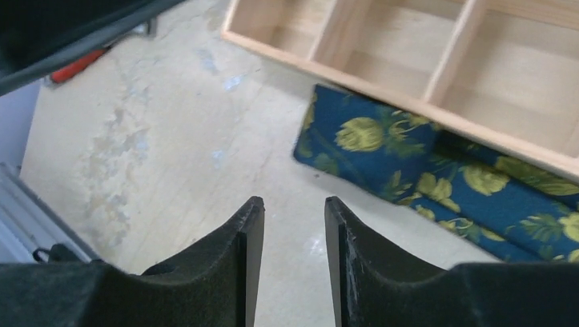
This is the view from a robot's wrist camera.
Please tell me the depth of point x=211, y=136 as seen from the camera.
0.329 m

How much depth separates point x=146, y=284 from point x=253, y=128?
0.264 m

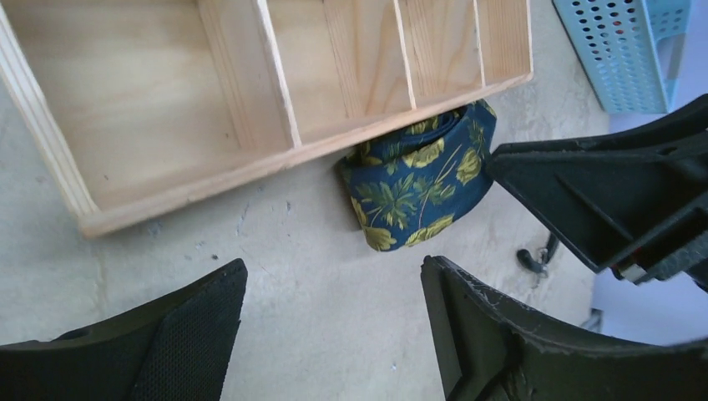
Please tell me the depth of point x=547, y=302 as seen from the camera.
0.501 m

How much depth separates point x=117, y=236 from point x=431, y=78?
0.115 m

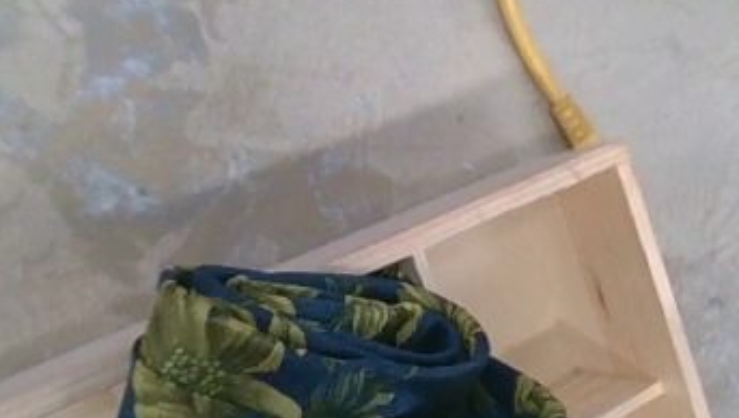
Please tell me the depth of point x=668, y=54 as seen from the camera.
0.363 m

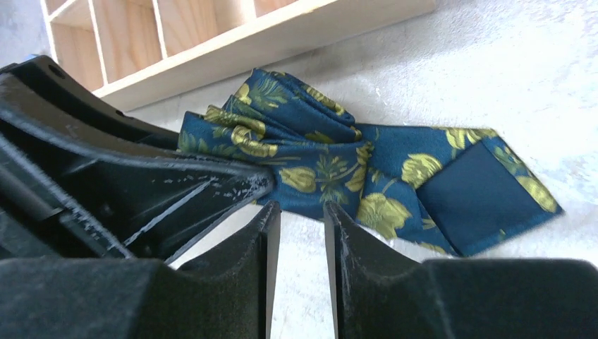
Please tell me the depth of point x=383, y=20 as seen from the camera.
0.165 m

